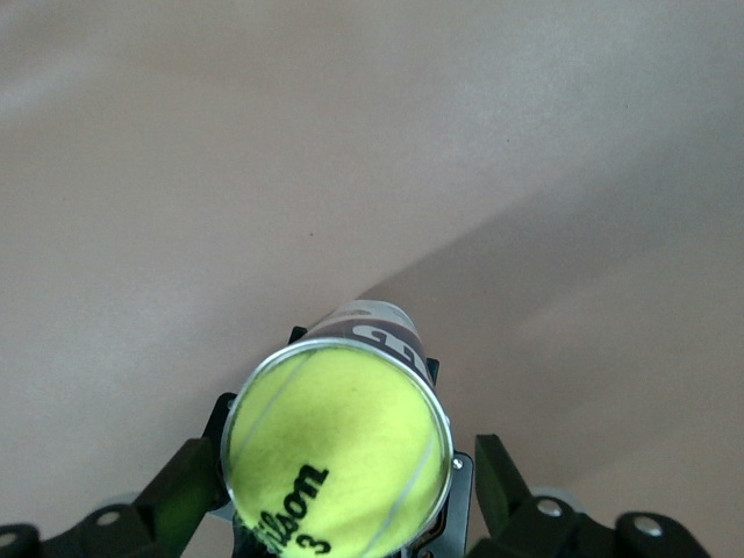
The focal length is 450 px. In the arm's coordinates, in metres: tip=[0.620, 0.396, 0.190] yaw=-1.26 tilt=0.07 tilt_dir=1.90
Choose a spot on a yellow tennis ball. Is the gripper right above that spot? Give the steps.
Yellow tennis ball: pixel (337, 458)
Spot straight below the gripper: (345, 444)
Error right in the picture ~ 0.001 m
Error up in the picture ~ 0.008 m (measured in the arm's xy plane; from this camera angle, the point appears below the landing spot)
Picture right, in the arm's axes = (cos(yaw), sin(yaw)) = (cos(-1.26), sin(-1.26)) = (0.306, -0.952)
Picture up, in the arm's axes = (-sin(yaw), cos(yaw)) = (0.952, 0.306)
Move = error right * picture right + error up * picture up = 0.001 * (0.306, -0.952) + 0.008 * (0.952, 0.306) = (0.008, 0.001) m
Goal = tip + move = (0.620, 0.396) + (0.008, 0.001) = (0.628, 0.397) m
Length of the move = sqrt(0.008**2 + 0.001**2) = 0.008 m
Lined up (within 0.02 m)? 0.008 < 0.02, so yes
